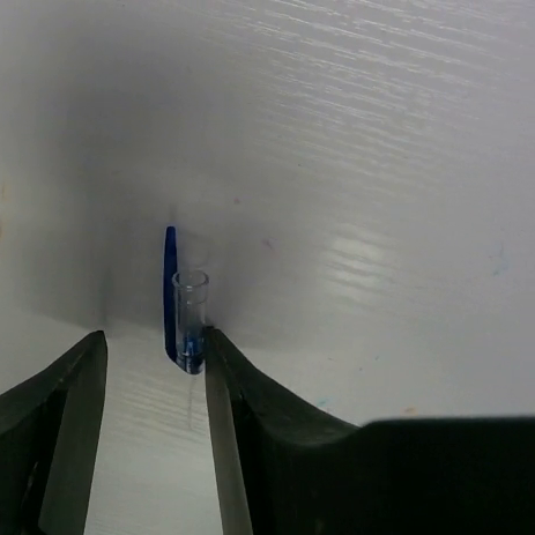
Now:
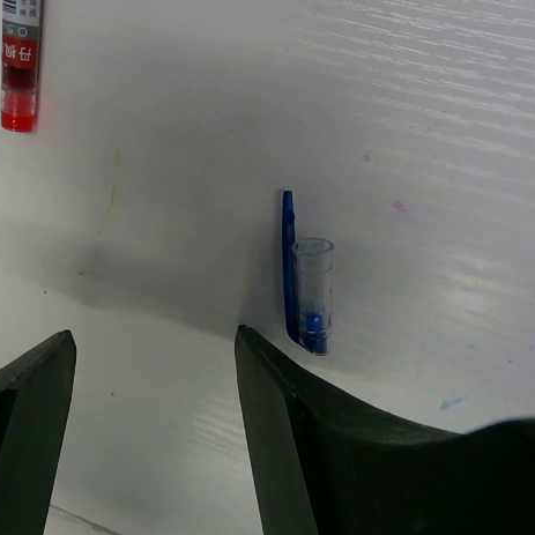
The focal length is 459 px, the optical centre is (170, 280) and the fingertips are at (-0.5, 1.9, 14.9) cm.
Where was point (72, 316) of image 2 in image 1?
out of view
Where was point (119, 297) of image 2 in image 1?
[14, 322]
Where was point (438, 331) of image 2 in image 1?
[302, 346]
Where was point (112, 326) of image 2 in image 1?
[9, 349]
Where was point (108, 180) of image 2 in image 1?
out of view
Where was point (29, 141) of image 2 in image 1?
out of view
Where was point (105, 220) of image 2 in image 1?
out of view
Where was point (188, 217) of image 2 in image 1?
[78, 248]
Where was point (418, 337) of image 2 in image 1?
[287, 353]
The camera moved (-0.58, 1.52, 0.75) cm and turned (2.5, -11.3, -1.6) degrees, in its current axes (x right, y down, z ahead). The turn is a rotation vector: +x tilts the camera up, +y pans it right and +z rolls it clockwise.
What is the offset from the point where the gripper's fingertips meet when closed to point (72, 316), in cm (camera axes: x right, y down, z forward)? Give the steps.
Match in image 1: out of view, so can't triangulate
Estimated depth ~ 16.9 cm
Right of the camera = (x - centre x) * depth / focal length = (72 - 170) * 16.9 / 459 = -3.6 cm
Down from the camera = (y - centre y) * depth / focal length = (316 - 280) * 16.9 / 459 = 1.3 cm
From the fingertips = (right, down, depth) - fingertips = (-3.6, 1.3, 16.9) - (-0.5, 1.9, 14.9) = (-3.1, -0.6, 2.0) cm
If I closed now, would that point be between the fingertips? no
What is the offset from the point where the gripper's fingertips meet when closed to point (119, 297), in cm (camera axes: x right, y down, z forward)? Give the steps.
Match in image 1: (14, 322)
Lens distortion: small
Corrected for the turn = (14, 322) rotated by (-2.5, 11.3, 1.6) degrees = (108, 337)
Shift in y = 337 - 297 = 40 px
Pixels from centre = 337 - 280 = 57 px
Depth = (focal length * move down - pixels from centre * move ahead) / shift = (459 * 1.52 - 57 * 0.75) / 40 = (697.68 - 42.75) / 40 = 654.93 / 40 = 16.4 cm
Right of the camera = (x - centre x) * depth / focal length = (119 - 170) * 16.4 / 459 = -1.8 cm
Down from the camera = (y - centre y) * depth / focal length = (297 - 280) * 16.4 / 459 = 0.6 cm
From the fingertips = (right, down, depth) - fingertips = (-1.8, 0.6, 16.4) - (-0.5, 1.9, 14.9) = (-1.3, -1.3, 1.5) cm
If I closed now, would that point be between the fingertips? no
